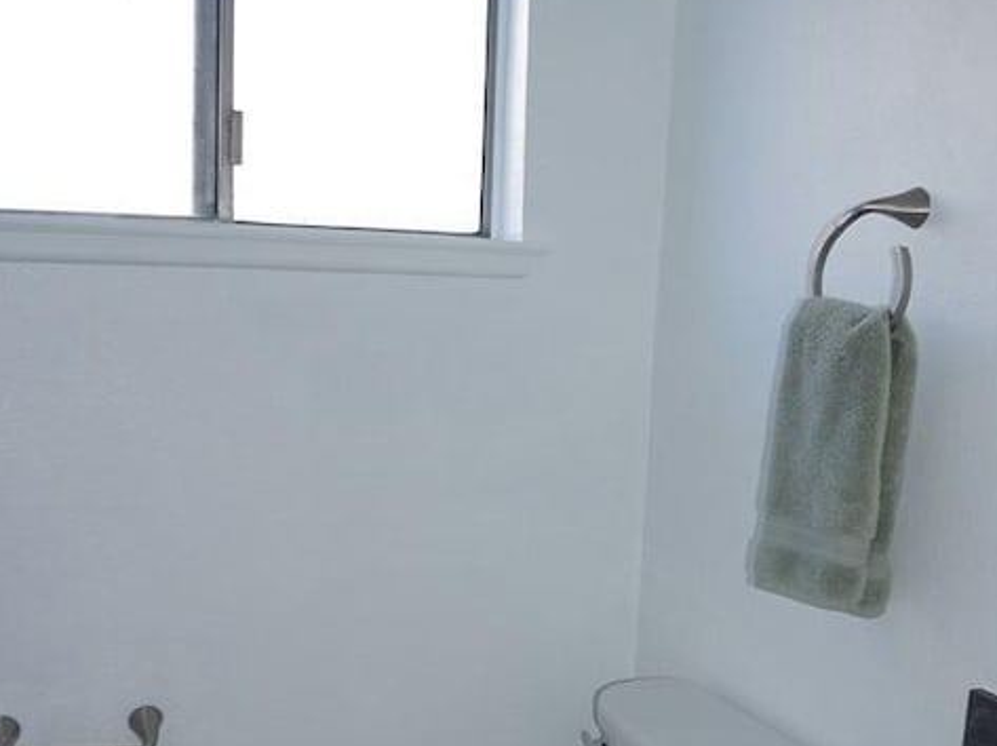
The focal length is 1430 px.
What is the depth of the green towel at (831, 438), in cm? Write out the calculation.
Endpoints: (859, 304), (813, 609)
Real span ≈ 37.2 cm
Span in the image = sqrt((859 - 813)^2 + (609 - 304)^2) = 308 px
Depth = focal length * real span / span in the image = 1430 * 37.2 / 308 = 172.7 cm
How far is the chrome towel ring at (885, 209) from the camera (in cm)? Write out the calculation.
Endpoints: (809, 299), (929, 193)
Real span ≈ 19.3 cm
Span in the image = sqrt((929 - 809)^2 + (299 - 193)^2) = 160 px
Depth = focal length * real span / span in the image = 1430 * 19.3 / 160 = 172.5 cm
